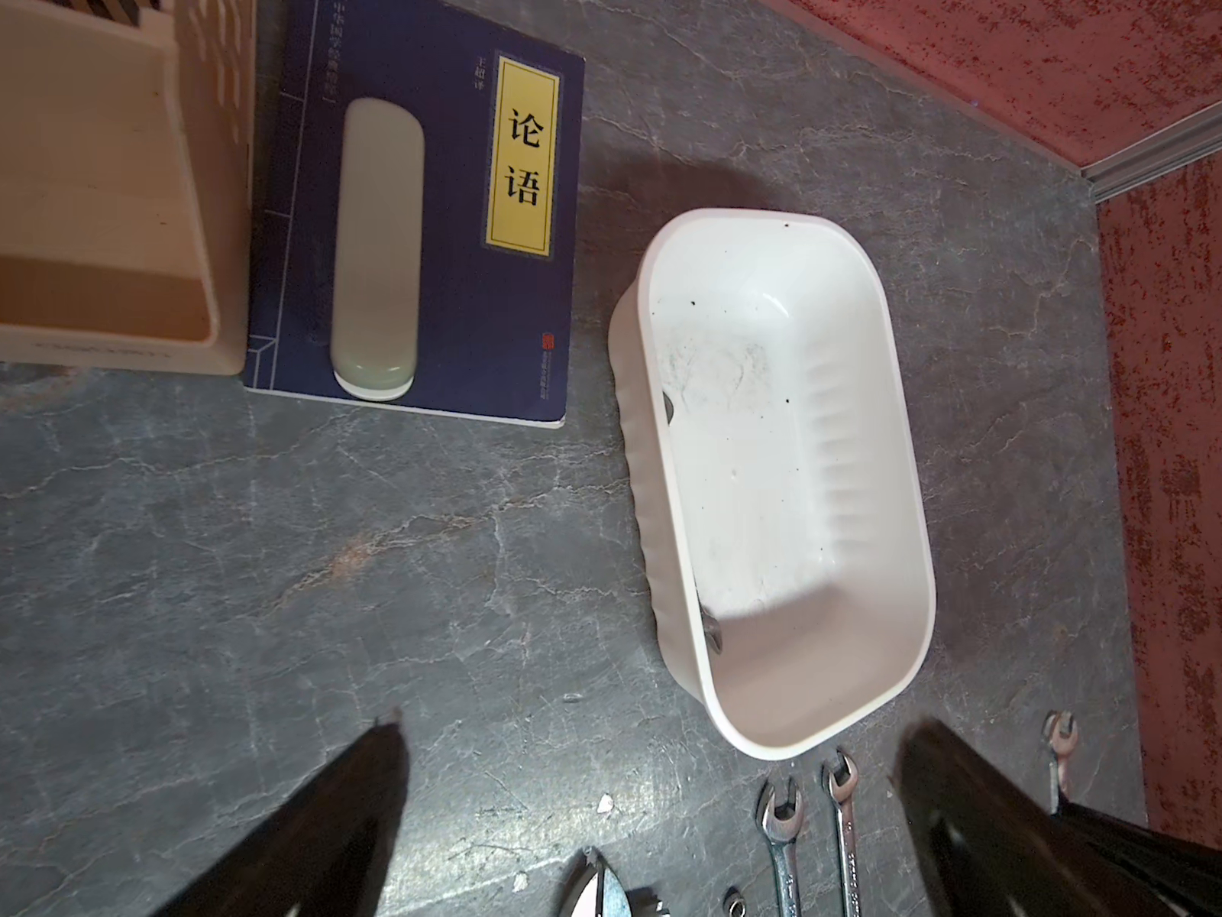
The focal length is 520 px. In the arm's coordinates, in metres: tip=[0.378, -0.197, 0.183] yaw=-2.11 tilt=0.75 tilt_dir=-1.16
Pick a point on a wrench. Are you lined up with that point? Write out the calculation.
Wrench: pixel (778, 816)
Where the gripper would land if lowered straight down: (481, 611)
Error right in the image ≈ 0.178 m
Error up in the image ≈ -0.129 m
Image right, in the arm's axes = (cos(yaw), sin(yaw)) = (cos(-2.11), sin(-2.11)) = (-0.513, -0.858)
Image up, in the arm's axes = (-sin(yaw), cos(yaw)) = (0.858, -0.513)
Move = error right · image right + error up · image up = 0.178 · (-0.513, -0.858) + (-0.129) · (0.858, -0.513) = (-0.202, -0.087) m
New position = tip + move = (0.378, -0.197) + (-0.202, -0.087) = (0.176, -0.284) m
Distance to move = √((-0.202)² + (-0.087)²) = 0.220 m
Lined up (within 0.02 m)? 0.220 ≥ 0.02, so no
